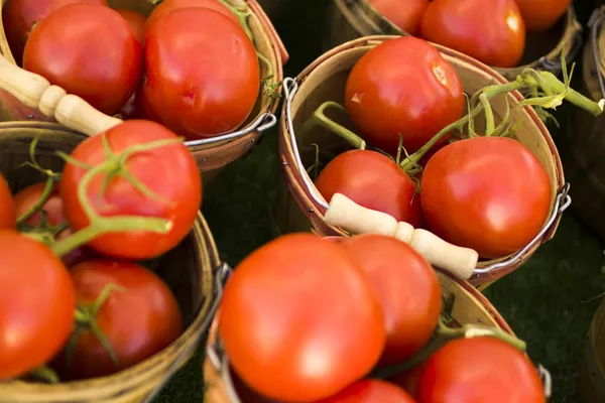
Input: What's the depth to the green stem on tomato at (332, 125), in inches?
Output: 24.1 in
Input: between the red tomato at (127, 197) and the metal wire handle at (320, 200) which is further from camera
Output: the metal wire handle
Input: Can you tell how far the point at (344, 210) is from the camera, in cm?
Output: 52.2 cm
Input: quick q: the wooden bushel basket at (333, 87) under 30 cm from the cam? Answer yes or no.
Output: no
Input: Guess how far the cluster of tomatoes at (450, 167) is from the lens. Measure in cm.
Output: 55.3 cm
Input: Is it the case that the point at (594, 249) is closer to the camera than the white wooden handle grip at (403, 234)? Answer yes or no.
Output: no
